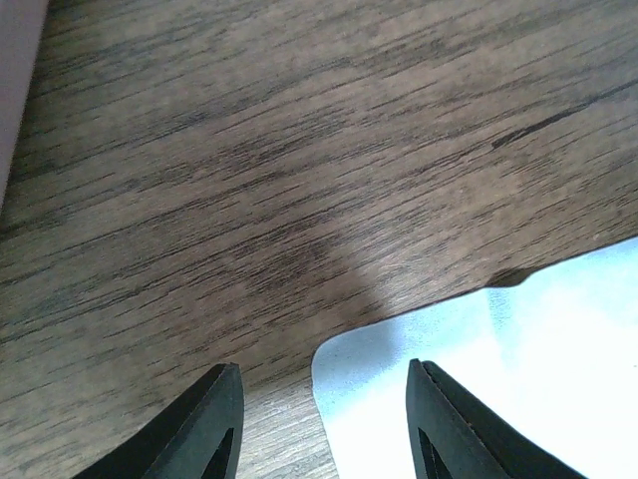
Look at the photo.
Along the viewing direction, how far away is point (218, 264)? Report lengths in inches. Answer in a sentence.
It's 3.8 inches away.
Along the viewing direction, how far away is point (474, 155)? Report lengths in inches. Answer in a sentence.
It's 4.0 inches away.
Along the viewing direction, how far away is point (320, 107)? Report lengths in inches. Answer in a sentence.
It's 3.7 inches away.
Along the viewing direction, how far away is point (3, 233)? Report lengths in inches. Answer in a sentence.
It's 3.5 inches away.
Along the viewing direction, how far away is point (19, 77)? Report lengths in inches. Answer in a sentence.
It's 3.2 inches away.
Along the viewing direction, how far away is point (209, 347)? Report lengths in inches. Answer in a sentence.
It's 3.9 inches away.
